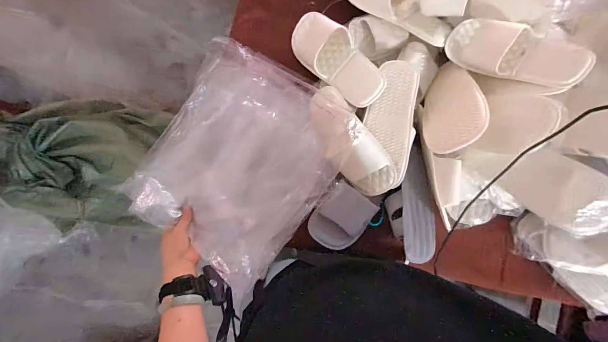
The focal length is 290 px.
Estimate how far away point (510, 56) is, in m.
0.51
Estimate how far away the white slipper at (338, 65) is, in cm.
61.3
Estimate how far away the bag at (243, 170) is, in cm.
54.9
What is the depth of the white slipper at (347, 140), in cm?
57.7
